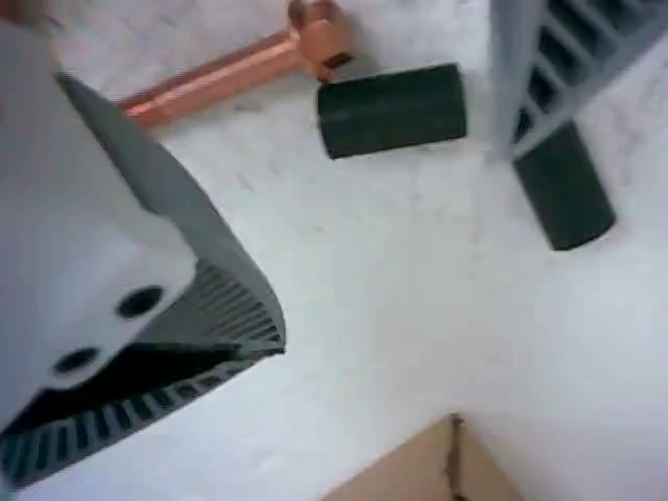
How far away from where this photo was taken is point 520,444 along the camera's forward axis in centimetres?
23.0

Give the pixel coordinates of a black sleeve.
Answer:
[391,110]

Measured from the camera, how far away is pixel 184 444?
0.703 ft

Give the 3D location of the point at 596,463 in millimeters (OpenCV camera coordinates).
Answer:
(133, 107, 230)

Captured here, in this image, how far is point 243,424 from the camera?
21.8cm

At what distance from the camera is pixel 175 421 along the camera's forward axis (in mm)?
215

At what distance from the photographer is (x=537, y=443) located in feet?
0.76

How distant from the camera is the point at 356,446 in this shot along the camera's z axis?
0.22 meters

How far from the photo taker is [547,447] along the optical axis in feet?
0.76

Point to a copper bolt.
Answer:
(224, 71)

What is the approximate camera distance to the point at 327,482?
218 mm
